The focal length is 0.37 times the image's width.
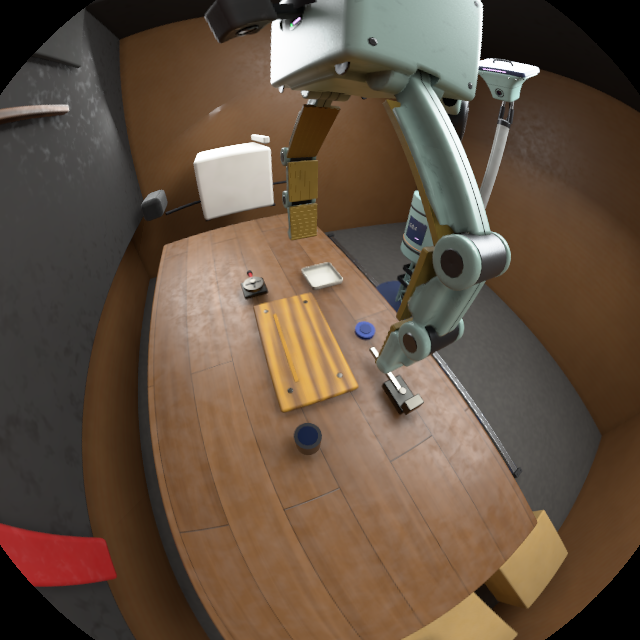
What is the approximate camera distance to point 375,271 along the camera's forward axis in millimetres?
2180

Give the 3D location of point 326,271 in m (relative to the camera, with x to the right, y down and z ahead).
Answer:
(0.027, -0.201, 0.965)

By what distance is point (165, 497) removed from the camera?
38.2 centimetres

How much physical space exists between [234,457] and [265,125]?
2.296 meters

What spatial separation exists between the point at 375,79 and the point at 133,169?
2.252m

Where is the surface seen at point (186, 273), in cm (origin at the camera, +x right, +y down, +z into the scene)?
(-61.4, -21.4, 95.2)

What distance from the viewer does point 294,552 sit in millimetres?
337

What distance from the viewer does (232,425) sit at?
1.774 ft

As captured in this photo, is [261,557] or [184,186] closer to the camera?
[261,557]

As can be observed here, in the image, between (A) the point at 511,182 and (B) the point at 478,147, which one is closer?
(A) the point at 511,182

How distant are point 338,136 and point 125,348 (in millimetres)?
2611

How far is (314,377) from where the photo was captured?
62.9 cm

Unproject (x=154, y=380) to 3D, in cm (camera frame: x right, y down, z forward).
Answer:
(-52.2, 19.1, 60.0)

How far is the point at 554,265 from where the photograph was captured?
1332 mm

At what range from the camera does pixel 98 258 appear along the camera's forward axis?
2.529ft

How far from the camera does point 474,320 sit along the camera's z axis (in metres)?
1.806

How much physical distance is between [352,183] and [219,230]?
1.750 m

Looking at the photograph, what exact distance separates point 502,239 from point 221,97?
2.257 meters

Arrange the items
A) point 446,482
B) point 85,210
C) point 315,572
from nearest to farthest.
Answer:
point 315,572
point 446,482
point 85,210

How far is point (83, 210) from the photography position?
616mm

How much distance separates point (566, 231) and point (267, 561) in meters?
2.688

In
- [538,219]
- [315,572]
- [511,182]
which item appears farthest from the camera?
[511,182]

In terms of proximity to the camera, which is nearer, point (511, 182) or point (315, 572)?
point (315, 572)
